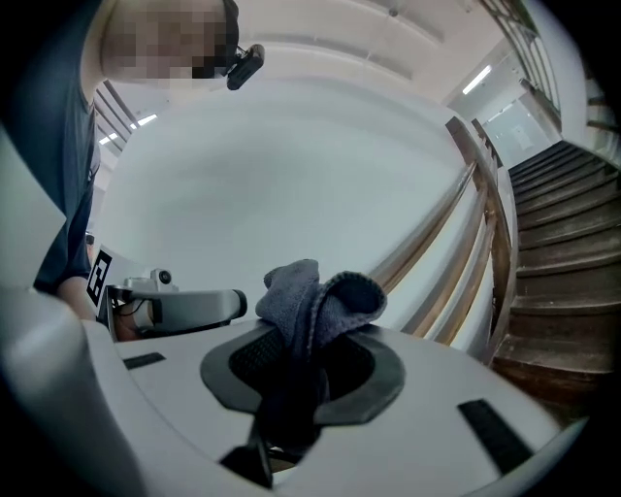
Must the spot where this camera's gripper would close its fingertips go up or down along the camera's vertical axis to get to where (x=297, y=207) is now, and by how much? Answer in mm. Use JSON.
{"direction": "up", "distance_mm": 158}

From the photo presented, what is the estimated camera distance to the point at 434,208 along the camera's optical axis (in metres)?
0.503

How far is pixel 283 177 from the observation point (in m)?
0.393

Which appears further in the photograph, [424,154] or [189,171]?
[424,154]

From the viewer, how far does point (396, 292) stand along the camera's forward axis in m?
0.370

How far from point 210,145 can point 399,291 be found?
2.421 feet

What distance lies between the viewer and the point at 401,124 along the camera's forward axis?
0.574 m

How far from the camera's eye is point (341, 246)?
1.294ft

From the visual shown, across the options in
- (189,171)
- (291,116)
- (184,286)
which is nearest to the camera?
(184,286)

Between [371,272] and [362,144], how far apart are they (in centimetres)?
47.4

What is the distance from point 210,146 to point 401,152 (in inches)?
29.36

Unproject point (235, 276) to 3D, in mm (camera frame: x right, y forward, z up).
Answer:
(-179, 324, -72)

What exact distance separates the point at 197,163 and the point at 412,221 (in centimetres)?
74.1

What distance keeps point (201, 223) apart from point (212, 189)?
0.100 meters

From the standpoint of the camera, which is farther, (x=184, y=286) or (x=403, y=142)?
(x=403, y=142)

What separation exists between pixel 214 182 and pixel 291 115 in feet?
1.255

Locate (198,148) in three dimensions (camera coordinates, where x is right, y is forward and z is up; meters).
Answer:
(-0.364, 0.355, 0.320)

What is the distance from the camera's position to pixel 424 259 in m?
0.411

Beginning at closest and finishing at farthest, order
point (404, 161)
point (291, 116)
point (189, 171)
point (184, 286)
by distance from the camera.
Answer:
point (184, 286) → point (189, 171) → point (291, 116) → point (404, 161)

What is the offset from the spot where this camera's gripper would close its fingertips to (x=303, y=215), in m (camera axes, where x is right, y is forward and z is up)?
(-0.012, 0.280, 0.137)

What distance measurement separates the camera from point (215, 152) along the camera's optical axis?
0.364m

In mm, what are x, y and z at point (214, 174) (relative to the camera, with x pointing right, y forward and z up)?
(-274, 354, 207)

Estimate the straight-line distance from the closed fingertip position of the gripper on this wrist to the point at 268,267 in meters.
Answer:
0.257

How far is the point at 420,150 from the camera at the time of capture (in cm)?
56.3

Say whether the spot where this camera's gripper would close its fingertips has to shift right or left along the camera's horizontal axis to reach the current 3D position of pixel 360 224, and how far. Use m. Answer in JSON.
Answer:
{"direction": "right", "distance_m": 0.155}

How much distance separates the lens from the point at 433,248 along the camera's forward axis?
0.429 meters
